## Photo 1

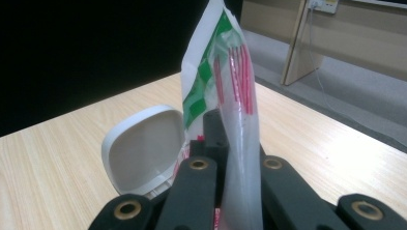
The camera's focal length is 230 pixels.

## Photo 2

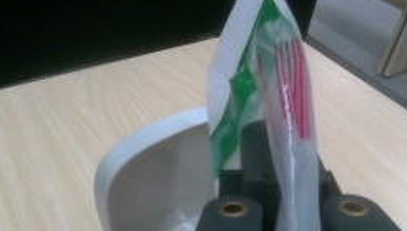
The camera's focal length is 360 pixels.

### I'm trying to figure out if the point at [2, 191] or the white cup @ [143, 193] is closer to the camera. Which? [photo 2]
the white cup @ [143, 193]

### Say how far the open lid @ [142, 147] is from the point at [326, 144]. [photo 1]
350 mm

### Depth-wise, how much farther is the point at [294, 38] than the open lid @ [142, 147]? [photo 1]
1400 mm

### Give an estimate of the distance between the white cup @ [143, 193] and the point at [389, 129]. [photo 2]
379 mm

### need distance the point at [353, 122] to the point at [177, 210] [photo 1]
1744 mm

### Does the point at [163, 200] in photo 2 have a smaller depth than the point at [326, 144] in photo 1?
yes

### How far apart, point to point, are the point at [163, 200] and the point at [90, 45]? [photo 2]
570 mm

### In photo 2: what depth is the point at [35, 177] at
354 mm

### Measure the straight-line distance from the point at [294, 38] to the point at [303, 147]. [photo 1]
1407 mm

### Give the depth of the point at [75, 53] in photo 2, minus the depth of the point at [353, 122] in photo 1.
-807 mm

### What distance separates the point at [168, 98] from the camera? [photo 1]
504 mm

